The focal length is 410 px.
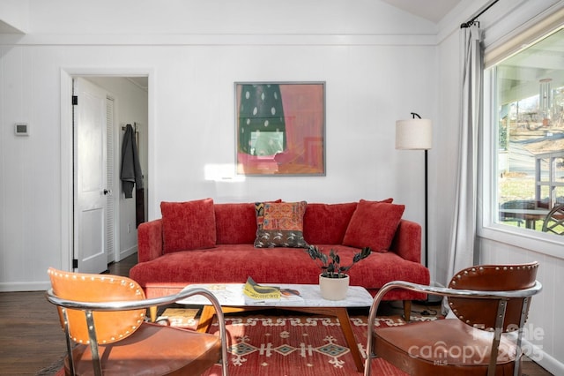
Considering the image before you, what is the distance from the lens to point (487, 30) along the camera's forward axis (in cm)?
334

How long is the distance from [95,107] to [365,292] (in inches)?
152

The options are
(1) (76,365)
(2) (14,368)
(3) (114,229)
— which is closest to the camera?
(1) (76,365)

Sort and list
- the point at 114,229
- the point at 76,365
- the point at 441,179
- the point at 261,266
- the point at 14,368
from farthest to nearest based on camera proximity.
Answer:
the point at 114,229 → the point at 441,179 → the point at 261,266 → the point at 14,368 → the point at 76,365

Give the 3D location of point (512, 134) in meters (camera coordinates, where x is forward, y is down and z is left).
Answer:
(3.12, -0.41, -1.76)

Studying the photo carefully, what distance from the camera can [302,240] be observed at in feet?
12.2

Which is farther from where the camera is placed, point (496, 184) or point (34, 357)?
point (496, 184)

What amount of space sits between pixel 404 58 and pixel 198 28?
2185 millimetres

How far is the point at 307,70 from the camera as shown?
432cm

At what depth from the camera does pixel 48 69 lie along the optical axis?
4.27 m

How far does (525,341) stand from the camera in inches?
106

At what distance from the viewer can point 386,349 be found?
168cm

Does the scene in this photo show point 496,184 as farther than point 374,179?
No

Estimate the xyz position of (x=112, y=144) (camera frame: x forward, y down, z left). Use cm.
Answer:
(536, -57, 222)

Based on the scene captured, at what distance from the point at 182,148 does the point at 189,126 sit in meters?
0.24

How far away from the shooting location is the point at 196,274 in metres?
3.17

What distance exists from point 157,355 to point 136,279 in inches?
70.0

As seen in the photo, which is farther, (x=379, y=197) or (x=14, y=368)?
(x=379, y=197)

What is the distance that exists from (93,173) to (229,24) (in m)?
2.30

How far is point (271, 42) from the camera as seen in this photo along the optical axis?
4.29 metres

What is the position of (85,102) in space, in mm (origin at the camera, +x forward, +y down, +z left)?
(4559, -946, 2182)

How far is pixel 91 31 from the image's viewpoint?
429 centimetres

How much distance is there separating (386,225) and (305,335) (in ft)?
3.95
